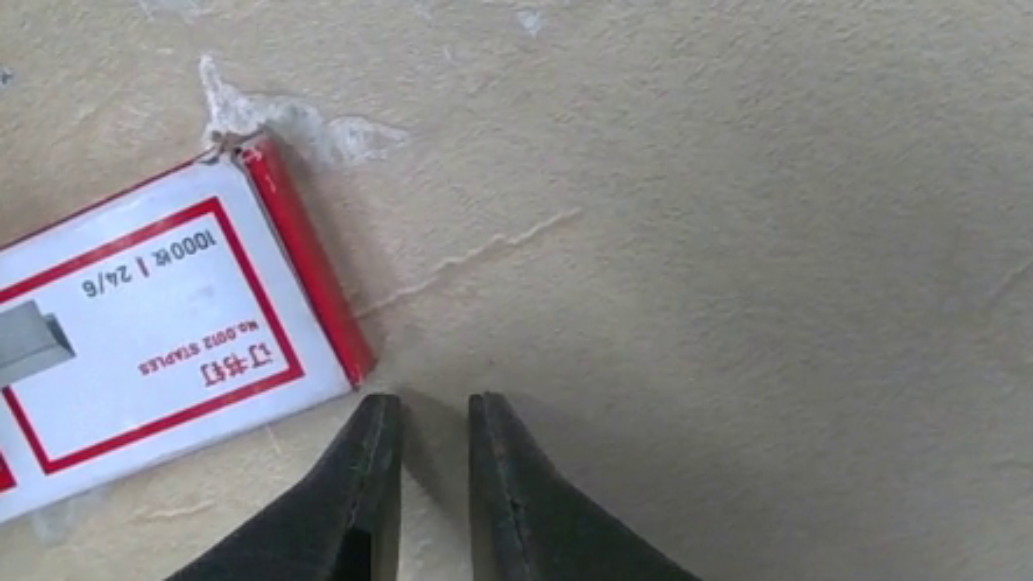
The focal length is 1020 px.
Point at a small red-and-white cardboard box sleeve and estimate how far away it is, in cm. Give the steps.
Location: (131, 337)
Edge pixels: (47, 228), (153, 465)
Apparent size = √((153 − 47)² + (465 − 228)²) = 260 px
Physical size ≈ 3.6 cm
Depth = focal length × physical size / apparent size = 1020 × 3.6 / 260 = 14.1 cm
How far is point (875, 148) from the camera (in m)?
0.14
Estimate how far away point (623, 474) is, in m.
0.15
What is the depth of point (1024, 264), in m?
0.14
